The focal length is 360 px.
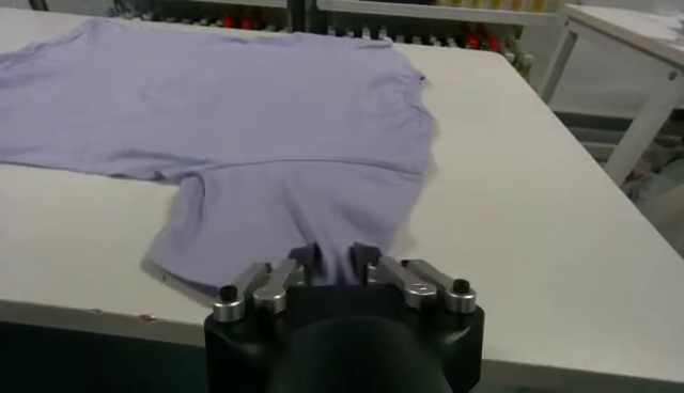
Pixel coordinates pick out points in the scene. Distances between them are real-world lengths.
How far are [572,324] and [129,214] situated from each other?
0.976ft

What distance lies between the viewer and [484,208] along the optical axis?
27.7cm

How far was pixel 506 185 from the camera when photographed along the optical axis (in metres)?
0.301

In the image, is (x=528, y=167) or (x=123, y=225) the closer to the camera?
(x=123, y=225)

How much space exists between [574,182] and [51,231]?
406mm

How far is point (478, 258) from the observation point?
0.239m

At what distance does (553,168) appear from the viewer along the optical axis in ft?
1.066

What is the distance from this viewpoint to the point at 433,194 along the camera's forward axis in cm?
28.6

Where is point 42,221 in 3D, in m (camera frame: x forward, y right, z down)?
(0.238, -0.206, 0.014)

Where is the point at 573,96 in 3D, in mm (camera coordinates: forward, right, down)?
(2099, 1359, -621)

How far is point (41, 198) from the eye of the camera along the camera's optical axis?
0.257 m

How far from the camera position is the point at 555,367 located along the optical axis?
0.617 feet

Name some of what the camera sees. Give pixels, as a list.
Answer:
- sleeve (290, 204)

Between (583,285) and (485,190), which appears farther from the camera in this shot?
(485,190)

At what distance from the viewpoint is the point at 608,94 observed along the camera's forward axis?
2.089 meters

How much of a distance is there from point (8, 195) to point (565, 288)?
39.2cm

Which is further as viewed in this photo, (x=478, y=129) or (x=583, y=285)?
(x=478, y=129)

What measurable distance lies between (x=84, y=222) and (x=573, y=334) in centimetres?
31.8
